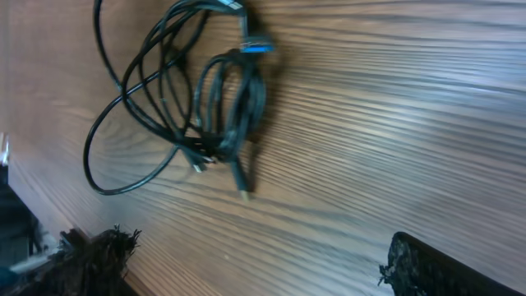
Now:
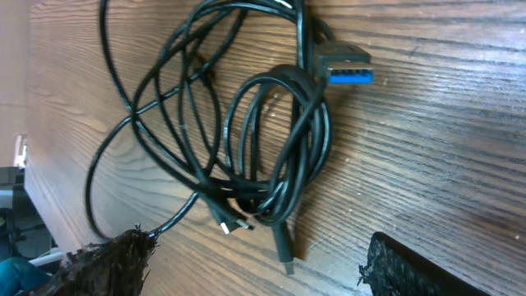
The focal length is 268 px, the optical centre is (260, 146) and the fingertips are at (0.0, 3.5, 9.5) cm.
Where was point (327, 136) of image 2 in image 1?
[261, 95]
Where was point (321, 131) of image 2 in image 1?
[256, 90]
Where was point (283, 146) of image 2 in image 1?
[232, 102]
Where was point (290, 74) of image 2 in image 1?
[236, 55]
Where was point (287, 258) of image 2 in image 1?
[243, 186]
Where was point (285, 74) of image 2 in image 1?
[233, 55]
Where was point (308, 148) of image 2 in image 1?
[247, 104]
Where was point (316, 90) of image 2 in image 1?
[251, 64]
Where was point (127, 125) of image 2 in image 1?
[118, 103]
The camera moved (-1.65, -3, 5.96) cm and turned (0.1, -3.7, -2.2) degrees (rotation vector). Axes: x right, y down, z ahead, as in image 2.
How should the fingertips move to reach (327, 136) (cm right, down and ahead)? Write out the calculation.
Same point in image 1: (261, 95)
Lens distortion: small
Without the rotation = (261, 95) rotated by (-0.1, 3.7, 2.2) degrees = (280, 96)
Parallax in x = 280 − 327 = -47 px
Pixels from centre = 280 − 260 = 20 px
Depth = (focal length × move right − pixels from centre × move ahead) / parallax = (268 × (-1.65) − 20 × 5.96) / (-47) = (-442.2 − 119.2) / (-47) = -561.4 / (-47) = 11.9 cm
Right of the camera = (x − centre x) × depth / focal length = (327 − 260) × 11.9 / 268 = 3.0 cm
Down from the camera = (y − centre y) × depth / focal length = (136 − 146) × 11.9 / 268 = -0.4 cm
Offset = (right, down, depth) − fingertips = (3.0, -0.4, 11.9) − (0.0, 3.5, 9.5) = (3.0, -3.9, 2.4) cm
Is that point where the fingertips would close? no
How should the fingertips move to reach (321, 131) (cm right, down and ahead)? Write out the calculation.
Same point in image 1: (256, 90)
Lens distortion: small
Without the rotation = (256, 90) rotated by (-0.1, 3.7, 2.2) degrees = (275, 91)
Parallax in x = 275 − 321 = -46 px
Pixels from centre = 275 − 260 = 15 px
Depth = (focal length × move right − pixels from centre × move ahead) / parallax = (268 × (-1.65) − 15 × 5.96) / (-46) = (-442.2 − 89.4) / (-46) = -531.6 / (-46) = 11.6 cm
Right of the camera = (x − centre x) × depth / focal length = (321 − 260) × 11.6 / 268 = 2.6 cm
Down from the camera = (y − centre y) × depth / focal length = (131 − 146) × 11.6 / 268 = -0.6 cm
Offset = (right, down, depth) − fingertips = (2.6, -0.6, 11.6) − (0.0, 3.5, 9.5) = (2.6, -4.1, 2.1) cm
Is that point where the fingertips would close? no
